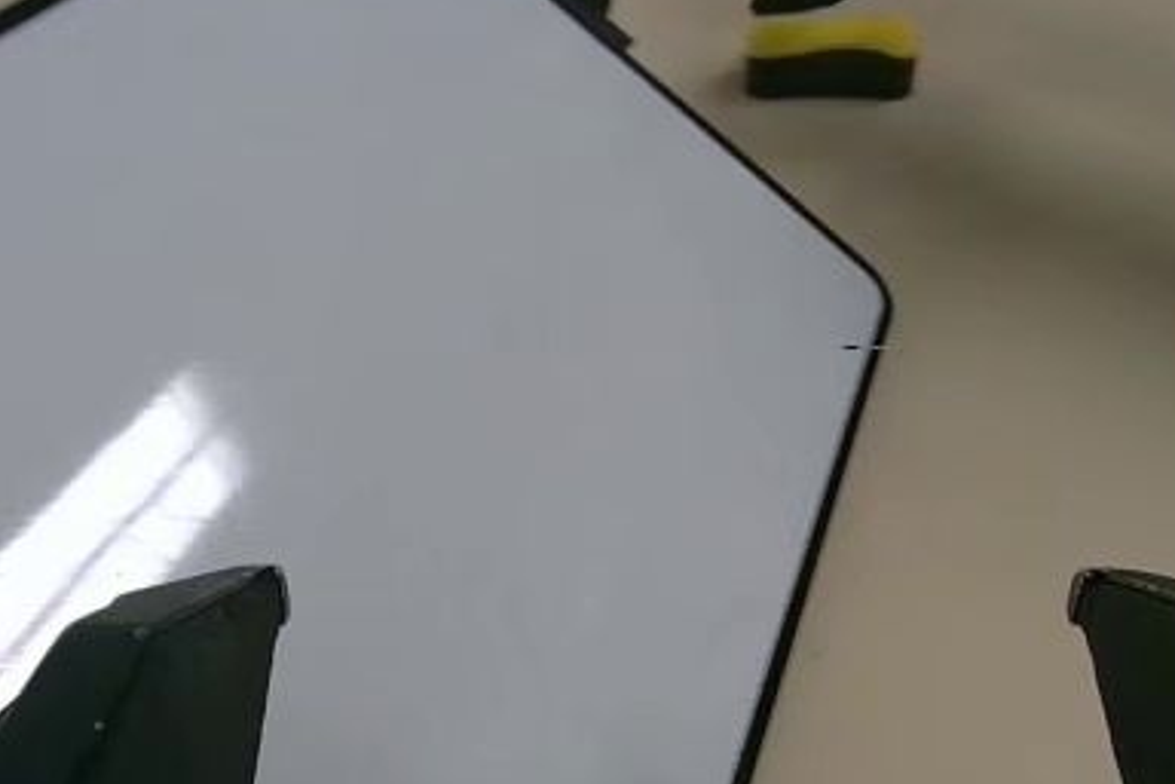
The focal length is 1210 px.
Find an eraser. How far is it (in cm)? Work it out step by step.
Pixel: (830, 50)
Endpoints: (745, 58), (916, 58)
Size in the image = 916 - 745 = 171 px
Real size ~ 6.5 cm
Depth = focal length * real size / size in the image = 1210 * 6.5 / 171 = 46.0 cm
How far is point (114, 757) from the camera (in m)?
0.07
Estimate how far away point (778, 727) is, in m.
0.25
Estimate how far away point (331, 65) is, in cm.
26.9
